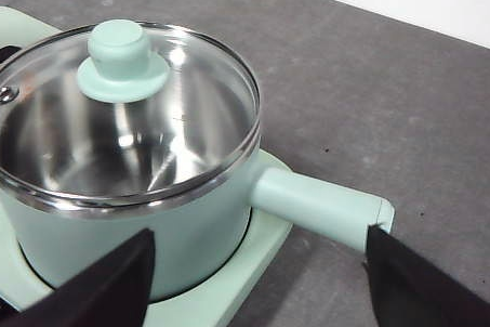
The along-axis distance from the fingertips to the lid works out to 13.8 cm.
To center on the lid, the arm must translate left.
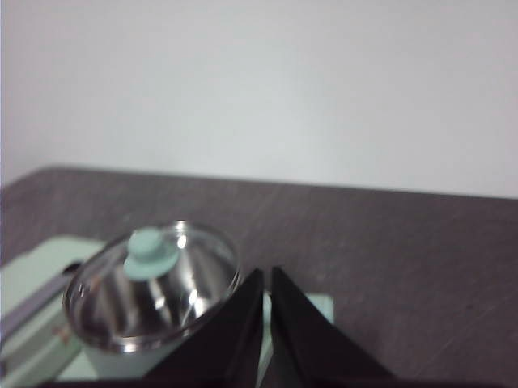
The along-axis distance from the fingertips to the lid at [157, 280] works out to 16.9 cm.
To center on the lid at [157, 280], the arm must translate left.
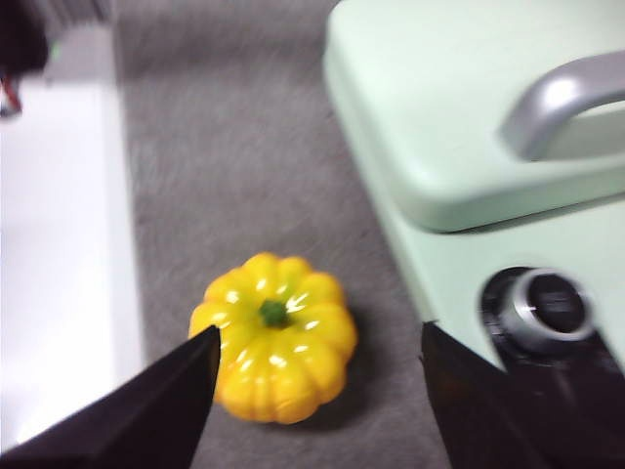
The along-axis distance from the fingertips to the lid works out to 10.6 cm.
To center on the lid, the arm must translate right.
